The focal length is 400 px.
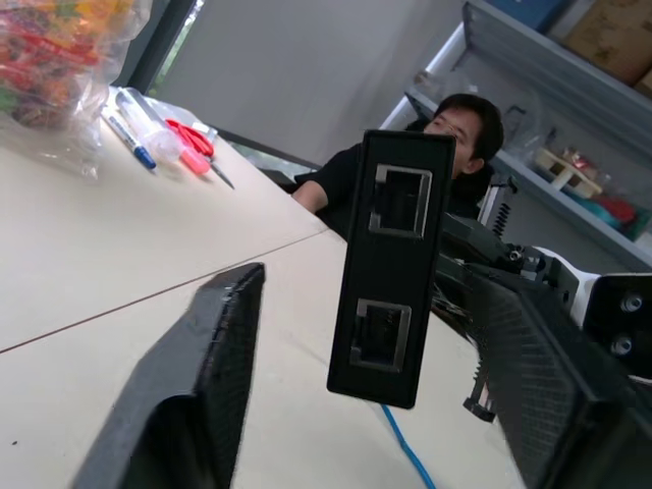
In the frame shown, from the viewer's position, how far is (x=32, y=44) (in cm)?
30.5

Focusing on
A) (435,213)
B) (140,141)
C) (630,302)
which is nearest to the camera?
(435,213)

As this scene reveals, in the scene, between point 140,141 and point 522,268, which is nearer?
point 522,268

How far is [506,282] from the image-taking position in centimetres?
8.7

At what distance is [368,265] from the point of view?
0.322ft

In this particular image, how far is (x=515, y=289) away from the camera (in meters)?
0.082

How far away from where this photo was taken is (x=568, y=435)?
0.061m

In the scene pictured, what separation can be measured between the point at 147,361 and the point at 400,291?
5.8 centimetres

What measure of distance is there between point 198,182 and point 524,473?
0.504 m

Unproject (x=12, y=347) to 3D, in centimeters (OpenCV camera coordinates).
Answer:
(-14.9, 4.8, 18.6)

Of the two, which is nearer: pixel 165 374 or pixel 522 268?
pixel 165 374

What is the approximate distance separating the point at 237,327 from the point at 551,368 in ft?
0.185

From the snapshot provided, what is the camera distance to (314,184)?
3.201 feet

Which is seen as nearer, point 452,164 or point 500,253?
point 452,164

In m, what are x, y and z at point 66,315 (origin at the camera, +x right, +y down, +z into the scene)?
(-0.145, 0.039, 0.220)

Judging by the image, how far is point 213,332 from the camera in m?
0.068

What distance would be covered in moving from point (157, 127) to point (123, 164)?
0.322 ft

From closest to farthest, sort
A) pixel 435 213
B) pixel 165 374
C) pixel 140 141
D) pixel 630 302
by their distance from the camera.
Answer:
pixel 165 374, pixel 435 213, pixel 630 302, pixel 140 141

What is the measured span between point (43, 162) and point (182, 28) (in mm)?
762

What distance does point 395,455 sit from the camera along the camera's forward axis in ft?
0.992

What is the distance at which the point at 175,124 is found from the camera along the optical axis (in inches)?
25.42

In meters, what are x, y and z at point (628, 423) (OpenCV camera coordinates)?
(0.044, 0.026, 0.057)

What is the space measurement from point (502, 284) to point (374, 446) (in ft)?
0.828
